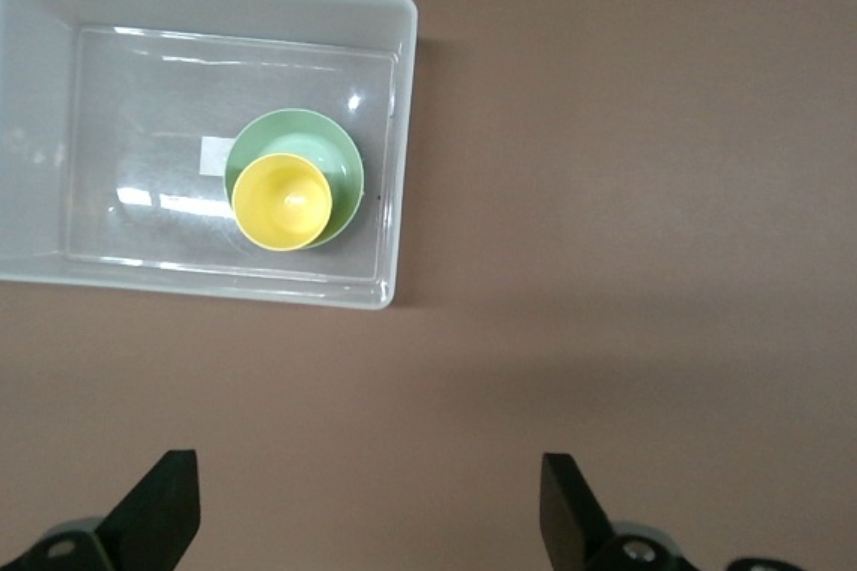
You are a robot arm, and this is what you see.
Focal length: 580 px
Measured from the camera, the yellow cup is 48.4 centimetres away.
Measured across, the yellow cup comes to 7.9 centimetres.
